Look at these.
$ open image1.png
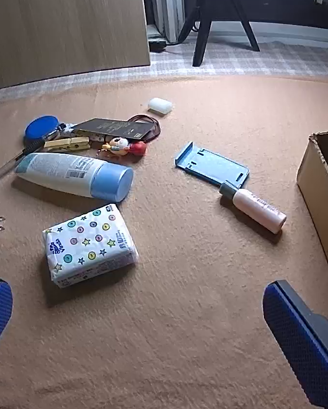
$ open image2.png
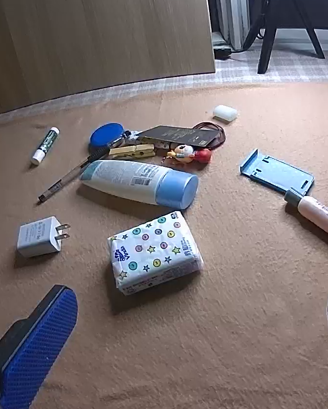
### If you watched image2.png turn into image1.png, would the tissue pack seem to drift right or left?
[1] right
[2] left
[2] left

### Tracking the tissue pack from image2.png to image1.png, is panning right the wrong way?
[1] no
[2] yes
[2] yes

